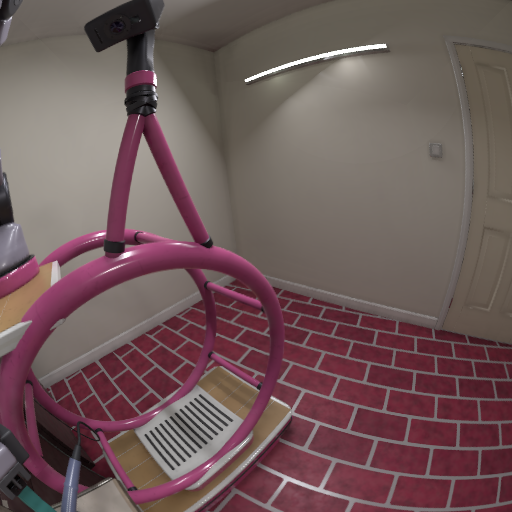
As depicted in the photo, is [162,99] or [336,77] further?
[162,99]

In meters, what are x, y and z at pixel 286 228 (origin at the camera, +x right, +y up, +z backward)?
(0.259, 0.233, -1.871)

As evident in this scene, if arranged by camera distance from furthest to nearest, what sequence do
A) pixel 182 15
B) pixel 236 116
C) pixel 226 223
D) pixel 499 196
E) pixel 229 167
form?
pixel 226 223, pixel 229 167, pixel 236 116, pixel 182 15, pixel 499 196

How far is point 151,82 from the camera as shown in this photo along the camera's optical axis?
0.220 metres

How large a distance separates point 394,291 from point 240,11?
2464 millimetres

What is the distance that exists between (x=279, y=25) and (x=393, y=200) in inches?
65.98

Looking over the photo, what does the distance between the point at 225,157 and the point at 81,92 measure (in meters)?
1.451

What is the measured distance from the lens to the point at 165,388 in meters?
1.125

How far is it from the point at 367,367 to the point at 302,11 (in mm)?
2602

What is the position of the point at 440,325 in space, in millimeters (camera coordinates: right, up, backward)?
(1374, -517, -1202)

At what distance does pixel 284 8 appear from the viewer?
931 millimetres

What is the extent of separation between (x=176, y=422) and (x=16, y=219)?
1464 mm

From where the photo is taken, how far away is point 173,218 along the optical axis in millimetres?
1736

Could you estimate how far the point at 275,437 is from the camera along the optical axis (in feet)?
2.311

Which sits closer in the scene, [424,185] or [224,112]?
[424,185]

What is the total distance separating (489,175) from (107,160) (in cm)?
247.2

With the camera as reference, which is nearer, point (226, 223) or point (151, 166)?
point (151, 166)

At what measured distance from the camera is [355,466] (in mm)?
589

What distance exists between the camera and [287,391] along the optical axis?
1073 millimetres

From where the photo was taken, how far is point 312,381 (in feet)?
3.650

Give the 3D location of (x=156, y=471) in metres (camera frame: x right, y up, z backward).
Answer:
(-0.385, -0.834, -0.509)

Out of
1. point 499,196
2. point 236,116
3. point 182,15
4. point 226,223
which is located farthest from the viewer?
point 226,223

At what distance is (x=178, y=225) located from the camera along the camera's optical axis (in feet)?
5.856
